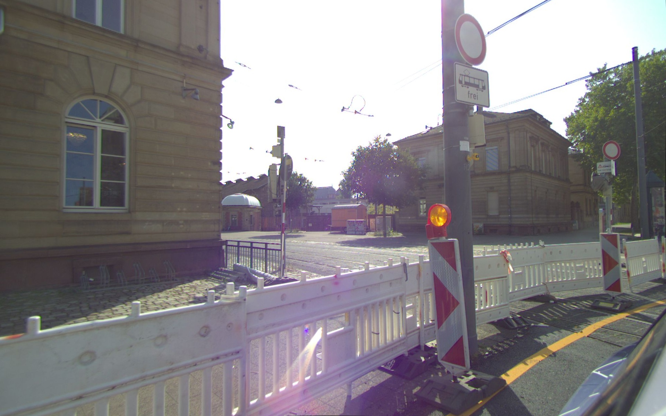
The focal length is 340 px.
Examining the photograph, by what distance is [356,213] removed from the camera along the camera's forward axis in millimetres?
37750

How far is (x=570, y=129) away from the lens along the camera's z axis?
4215cm

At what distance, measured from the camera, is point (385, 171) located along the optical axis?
29583mm

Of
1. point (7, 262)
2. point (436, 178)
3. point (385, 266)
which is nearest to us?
point (7, 262)

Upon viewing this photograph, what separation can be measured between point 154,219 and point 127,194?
0.90 metres

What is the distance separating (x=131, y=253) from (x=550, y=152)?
3783 cm

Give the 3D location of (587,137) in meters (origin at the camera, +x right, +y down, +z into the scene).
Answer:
(27.72, -6.90, 36.91)

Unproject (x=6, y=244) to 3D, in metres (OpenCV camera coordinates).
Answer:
(-6.60, 0.81, 7.07)

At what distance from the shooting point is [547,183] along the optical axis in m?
32.6

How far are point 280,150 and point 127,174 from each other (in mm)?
4659

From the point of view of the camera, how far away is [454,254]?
16.4m

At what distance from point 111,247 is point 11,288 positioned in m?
1.90

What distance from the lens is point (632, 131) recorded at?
30.3m

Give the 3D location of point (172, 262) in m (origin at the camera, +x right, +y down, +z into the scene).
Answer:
(-4.19, 1.52, 9.22)

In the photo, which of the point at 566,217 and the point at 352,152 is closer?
the point at 352,152

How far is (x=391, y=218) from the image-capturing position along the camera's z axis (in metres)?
38.8

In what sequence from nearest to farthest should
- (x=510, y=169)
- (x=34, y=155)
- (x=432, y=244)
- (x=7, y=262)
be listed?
(x=7, y=262) → (x=34, y=155) → (x=432, y=244) → (x=510, y=169)

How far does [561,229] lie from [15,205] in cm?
4129

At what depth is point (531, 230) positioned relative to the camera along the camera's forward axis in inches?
1124

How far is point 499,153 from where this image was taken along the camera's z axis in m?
30.7

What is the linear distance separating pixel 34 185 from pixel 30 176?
0.64 feet

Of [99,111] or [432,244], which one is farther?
[432,244]

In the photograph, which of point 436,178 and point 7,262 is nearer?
point 7,262
